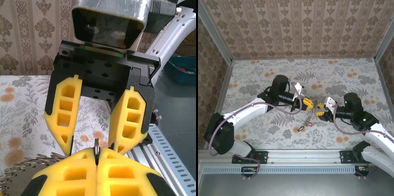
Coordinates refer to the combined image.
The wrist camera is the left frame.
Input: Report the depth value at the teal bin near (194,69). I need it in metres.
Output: 0.833 metres
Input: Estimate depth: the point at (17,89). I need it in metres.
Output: 0.516 metres
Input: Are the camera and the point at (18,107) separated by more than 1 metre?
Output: No
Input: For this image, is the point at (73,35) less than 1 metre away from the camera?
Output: Yes
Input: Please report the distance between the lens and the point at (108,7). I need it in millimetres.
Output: 82 millimetres
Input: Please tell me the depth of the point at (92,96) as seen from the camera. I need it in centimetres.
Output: 18.7 centimetres
